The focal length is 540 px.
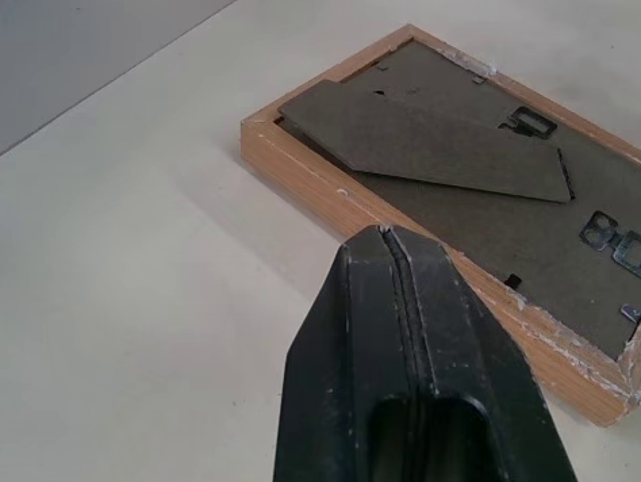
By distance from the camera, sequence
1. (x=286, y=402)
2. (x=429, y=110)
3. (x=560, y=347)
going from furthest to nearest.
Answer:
(x=429, y=110) → (x=560, y=347) → (x=286, y=402)

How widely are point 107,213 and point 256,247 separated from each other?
0.058m

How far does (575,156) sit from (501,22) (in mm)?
140

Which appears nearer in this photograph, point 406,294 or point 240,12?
point 406,294

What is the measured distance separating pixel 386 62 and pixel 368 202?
3.69 inches

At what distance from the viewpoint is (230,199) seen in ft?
0.701

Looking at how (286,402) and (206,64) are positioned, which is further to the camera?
(206,64)

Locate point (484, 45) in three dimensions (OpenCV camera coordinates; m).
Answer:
(0.096, -0.114, 0.301)

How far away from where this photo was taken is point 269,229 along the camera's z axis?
0.678 feet

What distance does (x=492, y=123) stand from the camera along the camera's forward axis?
0.742 feet

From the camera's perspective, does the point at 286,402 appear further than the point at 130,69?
No

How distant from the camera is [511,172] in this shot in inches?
8.07

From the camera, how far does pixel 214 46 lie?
0.900 feet

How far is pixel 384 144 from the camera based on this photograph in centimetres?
20.5

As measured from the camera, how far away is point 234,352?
0.570 feet

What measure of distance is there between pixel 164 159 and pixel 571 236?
164 mm

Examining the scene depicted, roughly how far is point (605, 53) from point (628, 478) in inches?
9.84

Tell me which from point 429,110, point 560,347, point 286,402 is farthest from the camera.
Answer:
point 429,110

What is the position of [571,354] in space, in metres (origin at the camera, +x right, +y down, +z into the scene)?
(0.076, 0.035, 0.160)

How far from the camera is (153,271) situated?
19.0cm

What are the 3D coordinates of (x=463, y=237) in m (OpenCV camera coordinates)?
(0.050, -0.001, 0.185)

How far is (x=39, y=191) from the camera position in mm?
207

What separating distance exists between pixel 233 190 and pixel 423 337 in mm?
163
